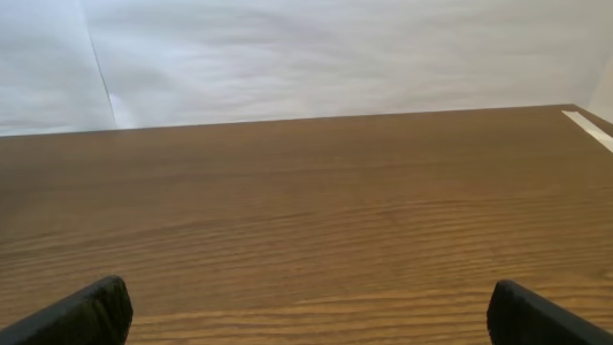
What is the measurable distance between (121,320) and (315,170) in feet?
1.32

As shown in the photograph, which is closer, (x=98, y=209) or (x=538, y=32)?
(x=98, y=209)

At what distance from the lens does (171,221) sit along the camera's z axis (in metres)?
0.41

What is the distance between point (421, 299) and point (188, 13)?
480mm

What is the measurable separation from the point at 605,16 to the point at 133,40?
2.387 feet

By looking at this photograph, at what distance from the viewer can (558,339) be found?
7.1cm

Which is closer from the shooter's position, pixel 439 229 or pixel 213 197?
pixel 439 229

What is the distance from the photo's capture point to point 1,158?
0.53 metres

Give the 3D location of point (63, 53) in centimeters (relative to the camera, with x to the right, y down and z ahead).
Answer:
(-35.0, -17.2, 54.5)

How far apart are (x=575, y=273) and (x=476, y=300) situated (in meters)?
0.10

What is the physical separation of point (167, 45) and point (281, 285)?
0.41m

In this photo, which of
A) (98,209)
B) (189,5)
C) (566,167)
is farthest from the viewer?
(189,5)

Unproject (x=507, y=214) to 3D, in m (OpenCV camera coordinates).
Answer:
(0.218, 0.046, 0.405)

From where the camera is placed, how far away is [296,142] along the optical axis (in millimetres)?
562

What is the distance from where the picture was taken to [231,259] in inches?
13.89

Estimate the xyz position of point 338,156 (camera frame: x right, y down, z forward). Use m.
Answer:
(0.044, -0.021, 0.518)

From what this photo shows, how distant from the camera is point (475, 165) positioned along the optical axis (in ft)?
1.62

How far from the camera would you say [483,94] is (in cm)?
65.1

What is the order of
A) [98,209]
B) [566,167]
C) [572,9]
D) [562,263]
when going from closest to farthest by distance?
[562,263], [98,209], [566,167], [572,9]

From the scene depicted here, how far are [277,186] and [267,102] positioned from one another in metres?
0.21

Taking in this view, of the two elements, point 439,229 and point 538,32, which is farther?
point 538,32

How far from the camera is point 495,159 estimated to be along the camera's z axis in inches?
20.00

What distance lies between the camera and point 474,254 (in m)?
0.35
